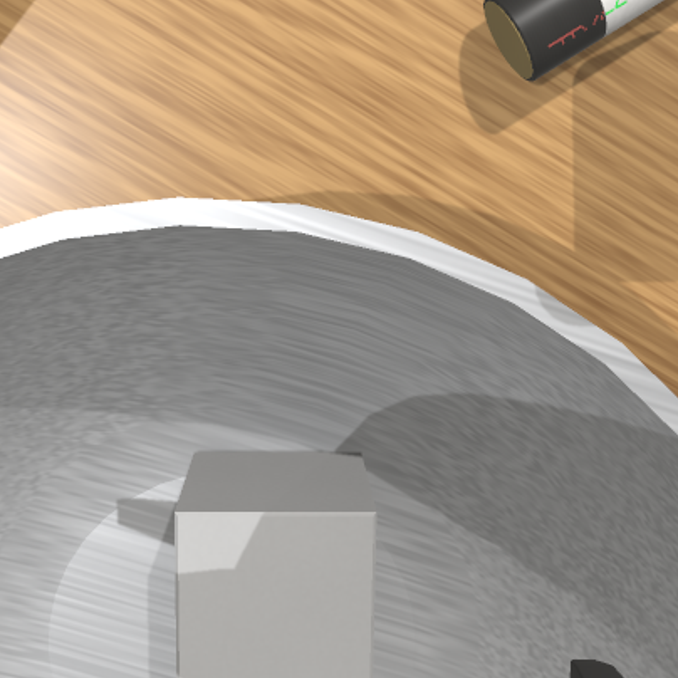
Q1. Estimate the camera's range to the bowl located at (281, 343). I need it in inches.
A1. Approximately 5.2 inches.

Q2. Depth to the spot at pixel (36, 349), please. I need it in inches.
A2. 4.9 inches or so.

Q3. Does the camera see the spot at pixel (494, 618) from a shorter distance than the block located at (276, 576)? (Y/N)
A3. N

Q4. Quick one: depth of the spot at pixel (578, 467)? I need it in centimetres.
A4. 12.9 centimetres from the camera.

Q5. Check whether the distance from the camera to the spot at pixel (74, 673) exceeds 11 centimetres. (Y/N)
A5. Y

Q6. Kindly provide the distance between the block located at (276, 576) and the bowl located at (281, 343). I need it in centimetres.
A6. I'd say 3.3 centimetres.

